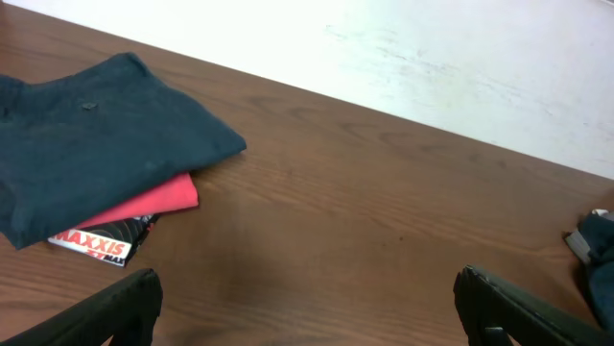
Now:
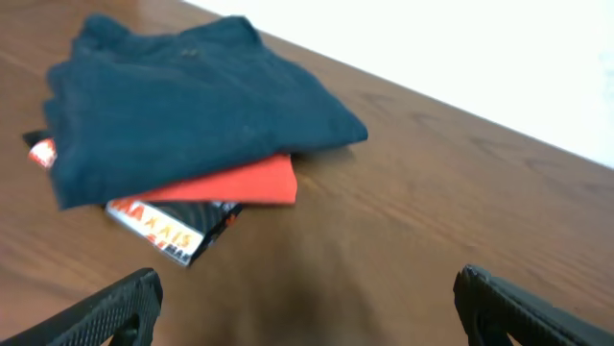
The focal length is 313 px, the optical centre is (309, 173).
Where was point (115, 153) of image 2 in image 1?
[52, 203]
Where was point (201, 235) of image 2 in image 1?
[130, 243]
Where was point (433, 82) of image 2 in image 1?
[307, 79]
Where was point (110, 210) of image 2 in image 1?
[51, 240]
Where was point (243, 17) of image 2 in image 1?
[130, 54]
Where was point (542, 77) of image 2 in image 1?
[385, 69]
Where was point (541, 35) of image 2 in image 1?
[377, 39]
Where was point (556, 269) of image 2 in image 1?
[391, 213]
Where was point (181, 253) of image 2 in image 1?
[117, 258]
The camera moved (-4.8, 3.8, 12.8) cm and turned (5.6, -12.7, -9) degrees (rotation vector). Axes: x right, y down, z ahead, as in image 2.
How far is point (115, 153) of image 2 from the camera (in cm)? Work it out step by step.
Match in image 1: (52, 203)
Lens distortion: small
With the camera's turn undone = (52, 203) rotated by (-5.6, 12.7, 9) degrees = (147, 197)
Disparity in y = 197 - 153 = 44 px
Pixels from centre = 197 - 173 = 24 px
Depth = (focal length * move down - pixels from centre * move ahead) / disparity = (313 * 3.8 - 24 * 12.8) / 44 = (1189.4 - 307.2) / 44 = 882.2 / 44 = 20.1 cm
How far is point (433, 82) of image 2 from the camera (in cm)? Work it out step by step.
Match in image 1: (307, 79)
Lens distortion: small
With the camera's turn undone = (307, 79) rotated by (-5.6, 12.7, 9) degrees = (389, 116)
Disparity in x = 389 - 433 = -44 px
Pixels from centre = 389 - 309 = 80 px
Depth = (focal length * move right - pixels from centre * move ahead) / disparity = (313 * (-4.8) - 80 * 12.8) / (-44) = (-1502.4 - 1024) / (-44) = -2526.4 / (-44) = 57.4 cm
